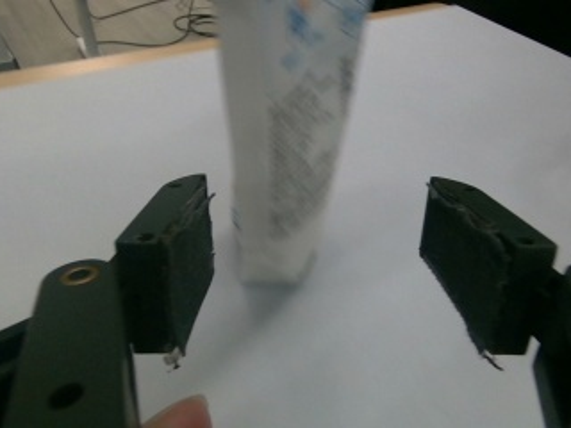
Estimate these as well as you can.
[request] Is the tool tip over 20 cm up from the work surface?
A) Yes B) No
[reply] B
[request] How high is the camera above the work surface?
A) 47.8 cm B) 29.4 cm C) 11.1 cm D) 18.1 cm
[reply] D
